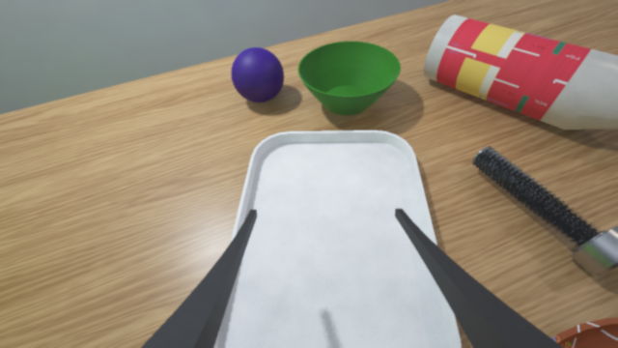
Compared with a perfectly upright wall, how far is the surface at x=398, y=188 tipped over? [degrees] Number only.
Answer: 90
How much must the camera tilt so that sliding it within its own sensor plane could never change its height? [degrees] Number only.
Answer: 39
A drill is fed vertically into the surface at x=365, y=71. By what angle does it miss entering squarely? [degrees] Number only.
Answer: 57
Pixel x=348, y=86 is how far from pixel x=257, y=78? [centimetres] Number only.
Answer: 10.7
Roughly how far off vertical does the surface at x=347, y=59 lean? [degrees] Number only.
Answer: 31
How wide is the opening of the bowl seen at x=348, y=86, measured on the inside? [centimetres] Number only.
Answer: 9.8
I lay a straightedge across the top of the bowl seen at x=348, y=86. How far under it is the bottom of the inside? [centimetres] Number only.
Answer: 4.0
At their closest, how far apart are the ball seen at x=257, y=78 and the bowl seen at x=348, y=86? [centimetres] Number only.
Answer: 2.0
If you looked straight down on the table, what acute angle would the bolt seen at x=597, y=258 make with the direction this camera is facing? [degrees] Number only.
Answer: 22
